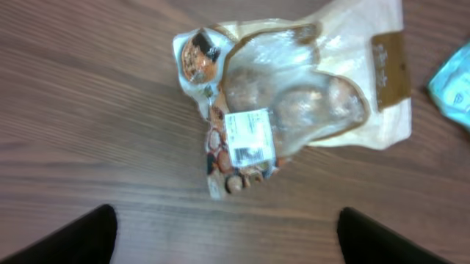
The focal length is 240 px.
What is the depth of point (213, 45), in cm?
20.1
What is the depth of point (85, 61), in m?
0.213
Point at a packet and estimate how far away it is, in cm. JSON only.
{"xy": [296, 84], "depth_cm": 20.7}
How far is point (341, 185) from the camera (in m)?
0.262
